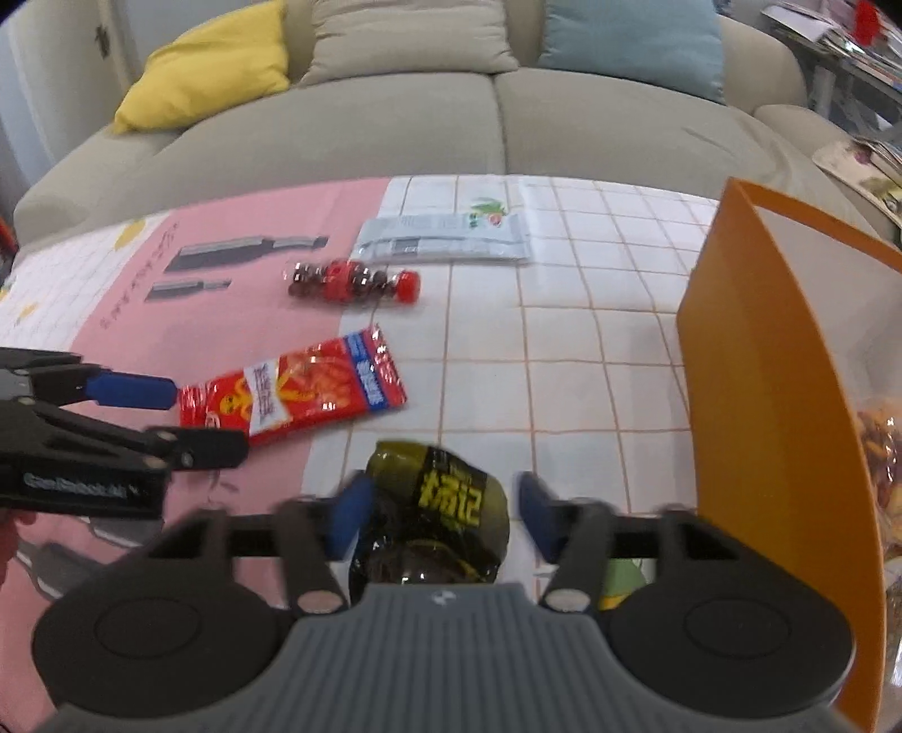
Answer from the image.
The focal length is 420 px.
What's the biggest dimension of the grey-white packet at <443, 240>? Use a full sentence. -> The longest measurement of the grey-white packet at <443, 240> is around 13.8 centimetres.
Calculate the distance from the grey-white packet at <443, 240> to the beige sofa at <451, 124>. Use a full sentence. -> As the crow flies, the grey-white packet at <443, 240> to the beige sofa is 30.3 centimetres.
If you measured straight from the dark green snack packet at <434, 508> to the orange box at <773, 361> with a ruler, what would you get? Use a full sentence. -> Measured point to point, the dark green snack packet at <434, 508> and the orange box are 14.5 centimetres apart.
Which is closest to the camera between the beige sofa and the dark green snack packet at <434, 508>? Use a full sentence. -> Between the beige sofa and the dark green snack packet at <434, 508>, the lens is nearest to the dark green snack packet.
